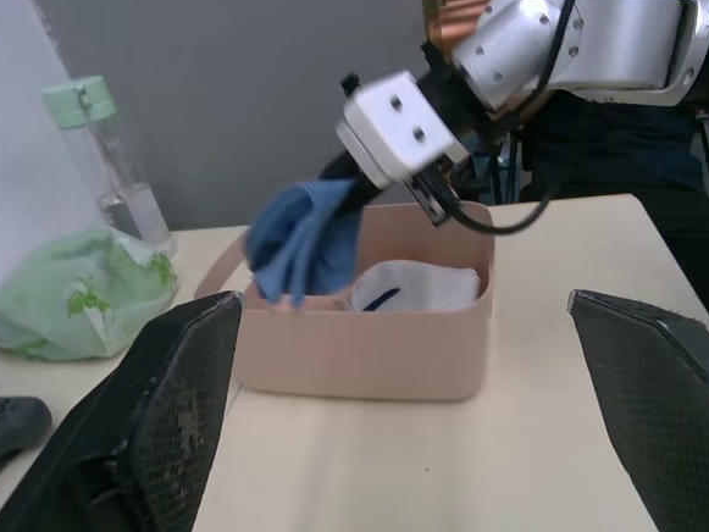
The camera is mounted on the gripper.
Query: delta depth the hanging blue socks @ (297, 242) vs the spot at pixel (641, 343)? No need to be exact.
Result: 23 centimetres
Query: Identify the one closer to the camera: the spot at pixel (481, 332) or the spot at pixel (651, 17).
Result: the spot at pixel (651, 17)
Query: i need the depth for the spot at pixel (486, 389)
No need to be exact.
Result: 37 centimetres
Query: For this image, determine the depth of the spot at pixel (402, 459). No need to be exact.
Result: 34 centimetres
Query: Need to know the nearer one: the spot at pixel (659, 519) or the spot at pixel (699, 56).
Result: the spot at pixel (659, 519)
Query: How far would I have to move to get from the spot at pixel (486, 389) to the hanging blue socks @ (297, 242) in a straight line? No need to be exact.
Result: 19 centimetres
